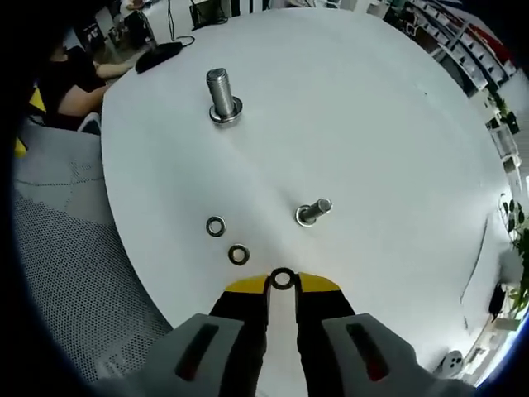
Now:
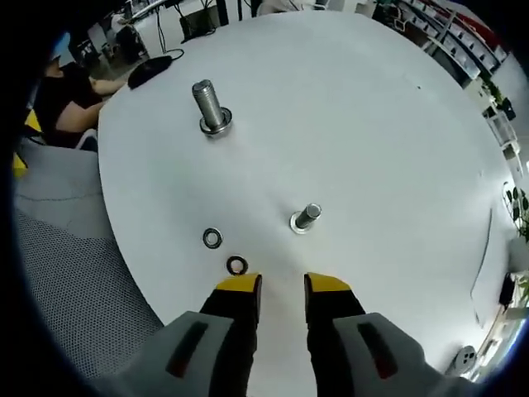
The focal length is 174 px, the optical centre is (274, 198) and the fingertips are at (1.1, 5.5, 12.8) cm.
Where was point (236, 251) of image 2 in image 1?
[239, 240]
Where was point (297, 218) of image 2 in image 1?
[302, 212]
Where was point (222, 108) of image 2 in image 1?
[234, 98]
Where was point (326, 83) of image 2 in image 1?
[334, 80]
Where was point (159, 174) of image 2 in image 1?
[165, 160]
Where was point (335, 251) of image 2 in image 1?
[338, 246]
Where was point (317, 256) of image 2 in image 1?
[321, 252]
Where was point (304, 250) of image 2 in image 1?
[309, 244]
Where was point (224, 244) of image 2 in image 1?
[227, 233]
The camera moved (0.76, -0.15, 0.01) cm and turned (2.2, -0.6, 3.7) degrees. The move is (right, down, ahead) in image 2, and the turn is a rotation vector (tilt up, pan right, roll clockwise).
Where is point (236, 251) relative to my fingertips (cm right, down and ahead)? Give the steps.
Match in image 1: (239, 240)
Lens distortion: small
Corrected for the turn = (239, 240) rotated by (-2.2, 0.6, -3.7) degrees = (244, 249)
Parallax in x = 244 − 236 = 8 px, too small to triangulate
Estimated depth ≈ 15.0 cm
Right of the camera ≈ -3.4 cm
Down from the camera ≈ 4.8 cm
Offset = (right, down, depth) − fingertips = (-3.4, 4.8, 15.0) − (1.1, 5.5, 12.8) = (-4.5, -0.7, 2.2) cm
Between the fingers? no
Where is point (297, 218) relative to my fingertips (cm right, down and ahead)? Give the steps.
Match in image 1: (302, 212)
Lens distortion: small
Corrected for the turn = (302, 212) rotated by (-2.2, 0.6, -3.7) degrees = (305, 217)
Parallax in x = 305 − 297 = 8 px, too small to triangulate
Estimated depth ≈ 14.4 cm
Right of the camera = (x − centre x) × depth / focal length = (297 − 274) × 14.4 / 174 = 1.9 cm
Down from the camera = (y − centre y) × depth / focal length = (218 − 198) × 14.4 / 174 = 1.7 cm
Offset = (right, down, depth) − fingertips = (1.9, 1.7, 14.4) − (1.1, 5.5, 12.8) = (0.8, -3.8, 1.6) cm
Between the fingers? no
